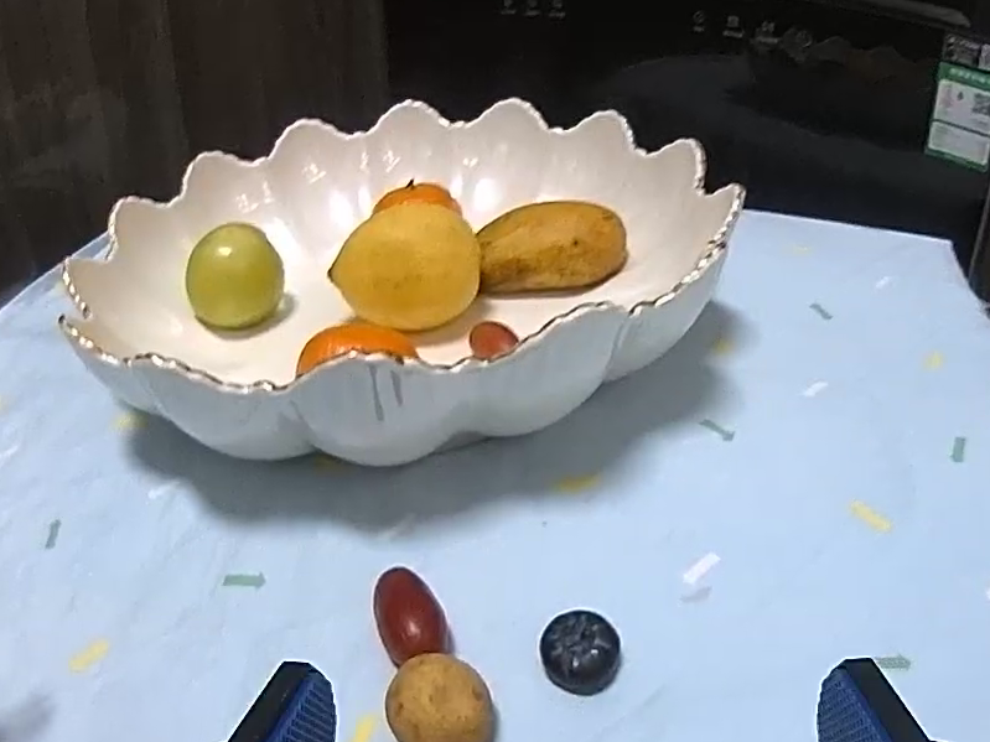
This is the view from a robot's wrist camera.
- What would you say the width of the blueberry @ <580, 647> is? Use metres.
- Approximately 0.021 metres.
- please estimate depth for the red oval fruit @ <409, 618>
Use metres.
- Approximately 0.196 metres.
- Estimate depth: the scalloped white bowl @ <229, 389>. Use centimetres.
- Approximately 19.9 centimetres.
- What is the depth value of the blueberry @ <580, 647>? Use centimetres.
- Approximately 19.2 centimetres.
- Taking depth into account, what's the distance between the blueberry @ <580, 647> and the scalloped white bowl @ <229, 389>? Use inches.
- Approximately 4.7 inches.
